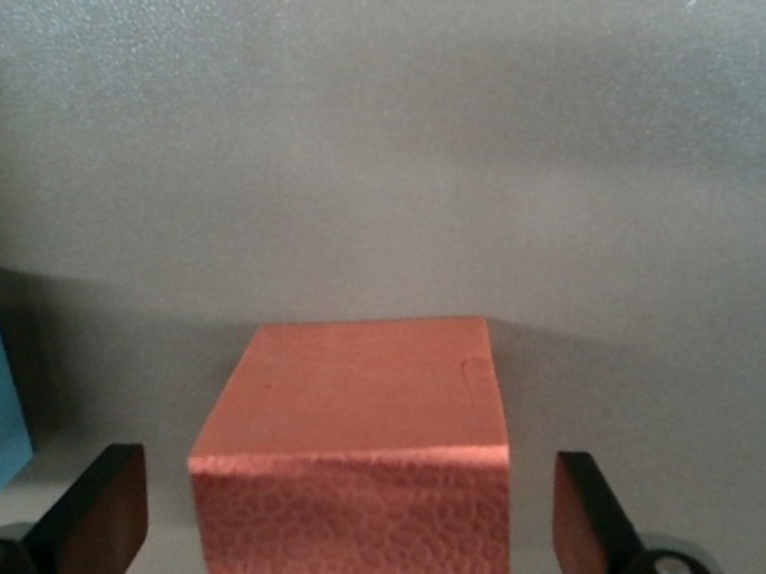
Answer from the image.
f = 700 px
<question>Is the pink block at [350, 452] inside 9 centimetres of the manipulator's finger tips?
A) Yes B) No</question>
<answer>A)</answer>
